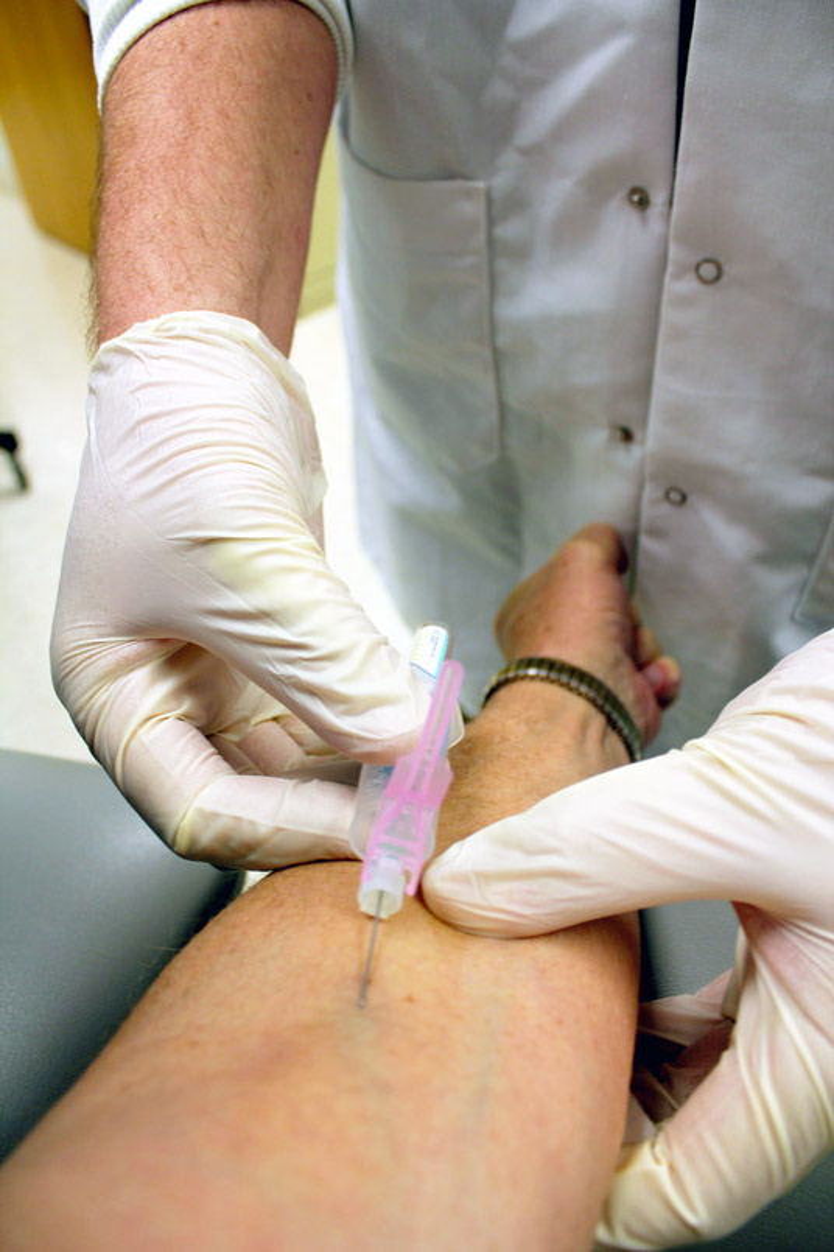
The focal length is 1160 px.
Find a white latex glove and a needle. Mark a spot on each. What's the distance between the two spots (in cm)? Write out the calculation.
White latex glove: pixel (215, 603), depth: about 31.7 cm
Needle: pixel (371, 952), depth: about 28.5 cm
Offset in the image plane: about 9.7 cm
Depth offset = 31.7 - 28.5 = 3.2 cm
Distance = sqrt(offset in the image plane^2 + depth offset^2) = sqrt(9.7^2 + 3.2^2) = 10.2 cm
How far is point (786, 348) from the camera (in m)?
0.383
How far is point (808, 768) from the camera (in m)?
0.297
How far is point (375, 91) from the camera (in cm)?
40.7
